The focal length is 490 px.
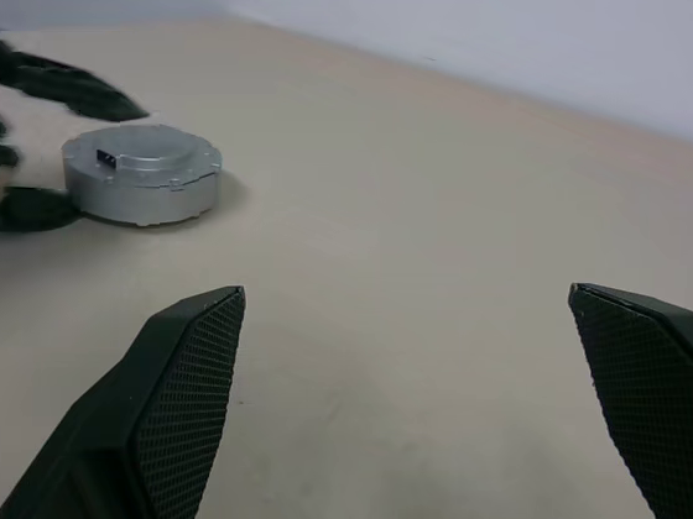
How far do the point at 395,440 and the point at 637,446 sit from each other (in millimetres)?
110

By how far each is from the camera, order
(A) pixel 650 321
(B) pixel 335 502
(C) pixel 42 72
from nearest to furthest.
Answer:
1. (A) pixel 650 321
2. (B) pixel 335 502
3. (C) pixel 42 72

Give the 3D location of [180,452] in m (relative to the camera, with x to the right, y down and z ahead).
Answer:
(-0.024, 0.027, 0.070)

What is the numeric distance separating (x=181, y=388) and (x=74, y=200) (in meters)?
0.255

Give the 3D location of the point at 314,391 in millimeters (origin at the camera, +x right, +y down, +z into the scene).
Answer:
(-12, 52, 193)

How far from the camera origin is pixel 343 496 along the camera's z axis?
16.3 cm

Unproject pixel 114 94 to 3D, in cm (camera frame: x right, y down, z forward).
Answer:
(-12.7, -9.1, 26.6)

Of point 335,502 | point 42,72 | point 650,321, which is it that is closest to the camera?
point 650,321

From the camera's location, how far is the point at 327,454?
0.173 meters

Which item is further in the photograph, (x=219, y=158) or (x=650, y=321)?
(x=219, y=158)

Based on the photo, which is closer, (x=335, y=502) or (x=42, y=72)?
(x=335, y=502)

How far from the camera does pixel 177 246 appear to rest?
27.6cm

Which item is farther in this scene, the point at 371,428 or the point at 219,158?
the point at 219,158

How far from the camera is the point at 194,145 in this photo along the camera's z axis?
0.985ft

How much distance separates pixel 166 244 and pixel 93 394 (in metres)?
0.225

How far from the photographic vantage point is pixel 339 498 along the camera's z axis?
162 millimetres

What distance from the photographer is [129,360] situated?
69 millimetres

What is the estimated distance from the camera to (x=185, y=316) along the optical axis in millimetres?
79

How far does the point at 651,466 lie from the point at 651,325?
22 millimetres

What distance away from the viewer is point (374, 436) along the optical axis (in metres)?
0.180

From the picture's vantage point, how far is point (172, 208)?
0.932 ft

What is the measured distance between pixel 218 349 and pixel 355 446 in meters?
0.105
